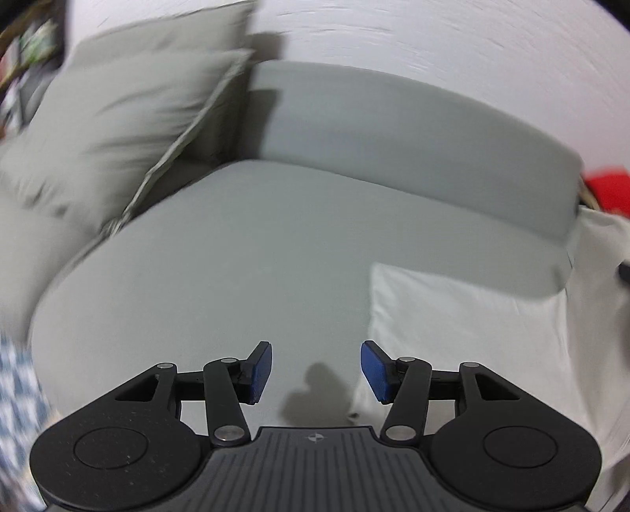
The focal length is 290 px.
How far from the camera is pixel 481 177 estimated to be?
0.532 metres

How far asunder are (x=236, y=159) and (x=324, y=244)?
43.8cm

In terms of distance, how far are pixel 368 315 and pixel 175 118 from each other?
0.499 metres

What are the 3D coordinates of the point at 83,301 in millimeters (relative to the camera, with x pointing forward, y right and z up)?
(257, -257, -31)

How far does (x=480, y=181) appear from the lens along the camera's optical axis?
1.759 feet

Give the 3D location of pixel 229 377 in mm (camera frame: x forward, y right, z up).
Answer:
(87, -26, -33)

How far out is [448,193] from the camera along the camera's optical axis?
22.36 inches

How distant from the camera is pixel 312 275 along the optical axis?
0.336 m

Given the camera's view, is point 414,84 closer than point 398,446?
No

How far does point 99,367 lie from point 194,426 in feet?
0.381

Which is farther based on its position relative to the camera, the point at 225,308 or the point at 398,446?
the point at 225,308

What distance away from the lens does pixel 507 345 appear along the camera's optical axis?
27.2 cm

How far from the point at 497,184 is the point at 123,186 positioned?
29.61 inches

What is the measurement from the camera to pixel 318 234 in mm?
406

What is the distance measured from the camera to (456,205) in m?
0.560

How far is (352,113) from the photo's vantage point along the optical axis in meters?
0.571

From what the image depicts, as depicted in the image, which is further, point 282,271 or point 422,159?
point 422,159

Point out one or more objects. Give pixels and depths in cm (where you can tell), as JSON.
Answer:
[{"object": "white garment", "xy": [472, 331], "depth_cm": 28.6}, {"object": "grey sofa seat", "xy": [244, 259], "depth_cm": 34.7}, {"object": "blue-white patterned fabric", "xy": [15, 398]}]
